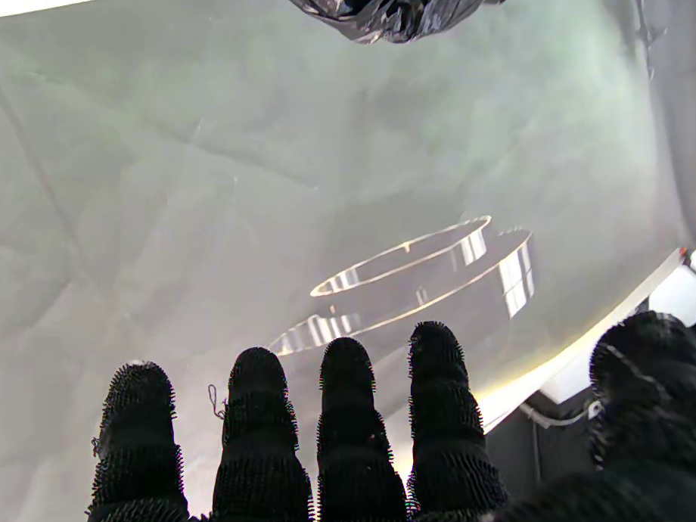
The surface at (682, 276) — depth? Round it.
52in
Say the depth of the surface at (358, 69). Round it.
26in
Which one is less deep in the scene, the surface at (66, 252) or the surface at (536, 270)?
the surface at (66, 252)
